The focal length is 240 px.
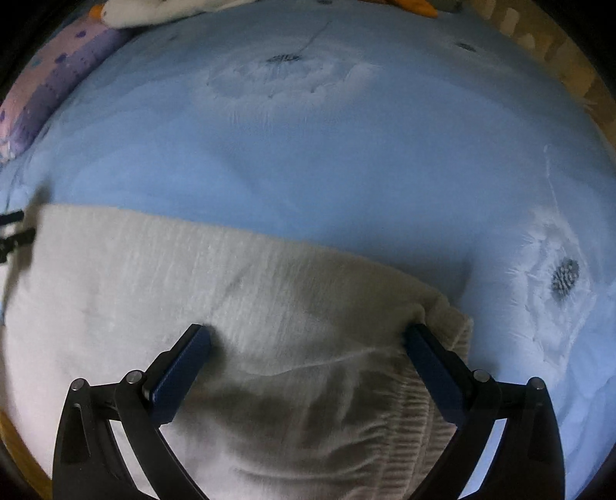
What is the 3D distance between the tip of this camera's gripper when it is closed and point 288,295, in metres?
0.032

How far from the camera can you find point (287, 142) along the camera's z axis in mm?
133

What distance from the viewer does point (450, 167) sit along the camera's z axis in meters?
0.124

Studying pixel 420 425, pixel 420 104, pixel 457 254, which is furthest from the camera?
pixel 420 104

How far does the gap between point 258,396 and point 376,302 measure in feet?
0.231

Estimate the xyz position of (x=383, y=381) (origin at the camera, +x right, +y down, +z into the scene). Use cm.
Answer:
(3.4, 5.7, 9.5)

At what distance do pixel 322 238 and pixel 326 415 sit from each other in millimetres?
84

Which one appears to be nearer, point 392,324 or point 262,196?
point 392,324

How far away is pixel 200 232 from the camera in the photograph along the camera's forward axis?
11.5cm

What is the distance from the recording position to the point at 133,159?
0.140m

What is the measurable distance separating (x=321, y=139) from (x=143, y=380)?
153mm

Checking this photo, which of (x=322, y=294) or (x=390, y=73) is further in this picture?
(x=390, y=73)

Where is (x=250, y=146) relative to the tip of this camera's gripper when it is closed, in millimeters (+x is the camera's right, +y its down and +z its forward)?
(-38, -106, 5)

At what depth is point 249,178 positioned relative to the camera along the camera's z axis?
0.126 m

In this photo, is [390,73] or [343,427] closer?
[343,427]

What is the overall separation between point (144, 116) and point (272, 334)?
0.229m

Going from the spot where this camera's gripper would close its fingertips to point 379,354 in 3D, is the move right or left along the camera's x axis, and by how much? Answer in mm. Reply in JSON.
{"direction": "right", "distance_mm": 31}

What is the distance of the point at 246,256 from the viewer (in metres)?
0.110

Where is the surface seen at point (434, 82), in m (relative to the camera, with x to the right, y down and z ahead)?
(0.121, -0.169, 0.157)

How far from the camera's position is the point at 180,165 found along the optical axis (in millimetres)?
133

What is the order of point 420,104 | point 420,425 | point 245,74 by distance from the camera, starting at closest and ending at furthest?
point 420,425
point 420,104
point 245,74

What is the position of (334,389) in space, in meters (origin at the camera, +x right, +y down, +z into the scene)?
(0.012, 0.059, 0.094)

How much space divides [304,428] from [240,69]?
28.3cm

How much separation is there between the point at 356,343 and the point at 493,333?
0.079m

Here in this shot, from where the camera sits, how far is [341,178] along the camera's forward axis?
0.124m

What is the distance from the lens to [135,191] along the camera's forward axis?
0.129 meters

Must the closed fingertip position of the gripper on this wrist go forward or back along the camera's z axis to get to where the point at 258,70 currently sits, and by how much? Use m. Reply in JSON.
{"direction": "forward", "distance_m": 0.037}
